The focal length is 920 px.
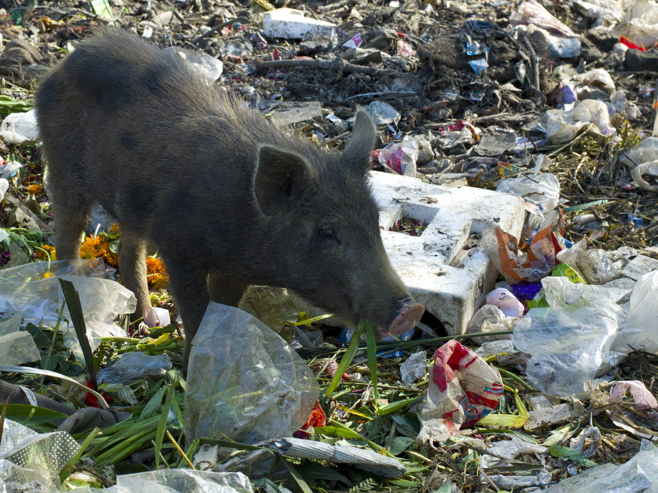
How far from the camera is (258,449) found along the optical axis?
3024mm

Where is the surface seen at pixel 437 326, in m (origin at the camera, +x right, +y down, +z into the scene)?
(0.47, 0.35, 4.11)

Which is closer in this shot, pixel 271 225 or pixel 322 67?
pixel 271 225

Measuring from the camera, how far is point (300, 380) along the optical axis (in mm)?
3252

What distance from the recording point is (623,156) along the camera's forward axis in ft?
18.2

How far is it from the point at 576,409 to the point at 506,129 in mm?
2821

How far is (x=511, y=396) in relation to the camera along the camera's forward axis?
3709mm

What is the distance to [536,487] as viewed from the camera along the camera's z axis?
3.17 m

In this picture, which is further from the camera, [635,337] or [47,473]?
[635,337]

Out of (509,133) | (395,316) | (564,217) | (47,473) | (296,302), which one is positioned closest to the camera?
(47,473)

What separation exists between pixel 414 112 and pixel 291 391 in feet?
11.2

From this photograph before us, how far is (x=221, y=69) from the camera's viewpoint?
20.5 feet

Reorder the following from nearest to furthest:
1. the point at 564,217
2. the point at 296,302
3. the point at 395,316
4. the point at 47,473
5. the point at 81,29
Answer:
the point at 47,473, the point at 395,316, the point at 296,302, the point at 564,217, the point at 81,29

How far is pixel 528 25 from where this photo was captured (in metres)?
7.16

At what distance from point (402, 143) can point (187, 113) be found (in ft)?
6.97

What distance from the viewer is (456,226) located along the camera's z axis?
14.8 feet

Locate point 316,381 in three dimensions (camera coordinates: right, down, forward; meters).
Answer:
(-0.05, 0.48, 3.28)

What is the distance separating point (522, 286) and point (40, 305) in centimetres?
224

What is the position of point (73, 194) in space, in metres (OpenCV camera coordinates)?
(-1.20, -0.25, 4.23)

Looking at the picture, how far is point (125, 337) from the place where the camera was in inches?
157

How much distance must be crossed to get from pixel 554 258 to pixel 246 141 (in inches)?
65.5

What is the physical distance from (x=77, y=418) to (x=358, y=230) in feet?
3.98
